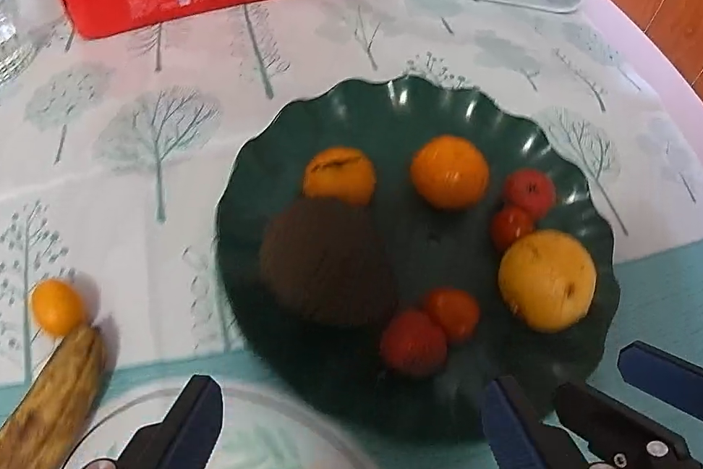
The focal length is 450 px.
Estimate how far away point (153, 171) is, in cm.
27.5
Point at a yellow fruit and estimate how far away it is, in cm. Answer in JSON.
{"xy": [548, 276], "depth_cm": 20.8}
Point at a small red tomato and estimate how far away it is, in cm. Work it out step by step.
Location: (411, 339)
Endpoints: (396, 370), (433, 321)
Size in the image = sqrt((433 - 396)**2 + (370 - 321)**2) = 61 px
Real size ~ 2.9 cm
Depth = focal length * real size / size in the image = 450 * 2.9 / 61 = 21.4 cm
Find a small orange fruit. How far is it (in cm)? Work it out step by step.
Location: (448, 171)
Endpoints: (426, 144), (474, 202)
Size in the image = sqrt((474 - 426)**2 + (202 - 144)**2) = 75 px
Real size ~ 4.5 cm
Depth = focal length * real size / size in the image = 450 * 4.5 / 75 = 27.0 cm
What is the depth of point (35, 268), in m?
0.236
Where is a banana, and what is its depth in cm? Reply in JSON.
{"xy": [33, 440], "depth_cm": 16.7}
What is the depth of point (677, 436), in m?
0.099
